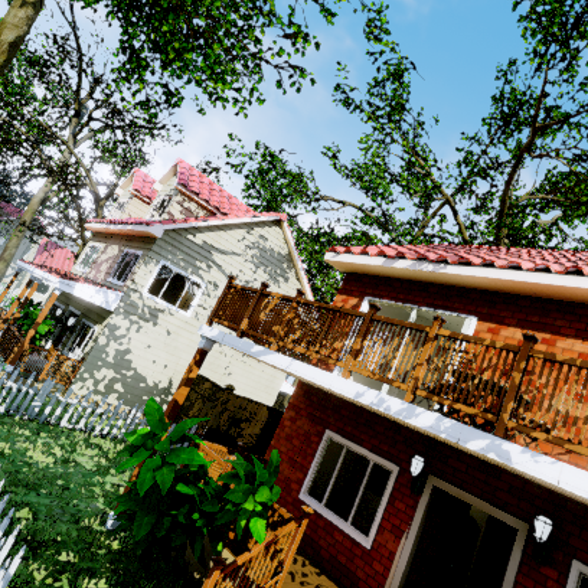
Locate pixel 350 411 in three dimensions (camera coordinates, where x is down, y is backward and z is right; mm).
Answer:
(2408, -9653, 1231)

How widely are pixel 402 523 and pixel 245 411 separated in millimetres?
9301

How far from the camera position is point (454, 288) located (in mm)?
9051

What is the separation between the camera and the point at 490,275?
784cm

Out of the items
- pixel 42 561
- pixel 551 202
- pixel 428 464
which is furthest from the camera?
pixel 551 202

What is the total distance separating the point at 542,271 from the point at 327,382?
13.5 feet

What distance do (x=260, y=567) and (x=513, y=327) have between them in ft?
17.8

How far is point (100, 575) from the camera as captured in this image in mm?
7200

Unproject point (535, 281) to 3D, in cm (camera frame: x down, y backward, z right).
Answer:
(-20, -718, 399)

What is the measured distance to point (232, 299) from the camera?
9181mm

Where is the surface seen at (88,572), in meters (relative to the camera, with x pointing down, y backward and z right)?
(3.81, -7.02, -2.76)

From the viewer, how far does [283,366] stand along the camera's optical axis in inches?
279

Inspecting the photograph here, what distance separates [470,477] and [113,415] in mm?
10311

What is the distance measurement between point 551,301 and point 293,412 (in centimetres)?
610

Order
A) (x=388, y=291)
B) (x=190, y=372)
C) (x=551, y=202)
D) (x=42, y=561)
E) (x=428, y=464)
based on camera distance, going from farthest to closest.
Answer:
(x=551, y=202) → (x=388, y=291) → (x=190, y=372) → (x=428, y=464) → (x=42, y=561)

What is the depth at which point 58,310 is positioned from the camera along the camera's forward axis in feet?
66.3

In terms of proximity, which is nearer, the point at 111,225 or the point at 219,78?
the point at 219,78

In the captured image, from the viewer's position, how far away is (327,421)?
9987 mm

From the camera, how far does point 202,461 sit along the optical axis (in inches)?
250

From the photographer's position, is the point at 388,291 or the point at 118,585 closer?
the point at 118,585

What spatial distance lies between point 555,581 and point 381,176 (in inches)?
1116

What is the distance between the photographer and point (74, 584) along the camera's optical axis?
6.79m
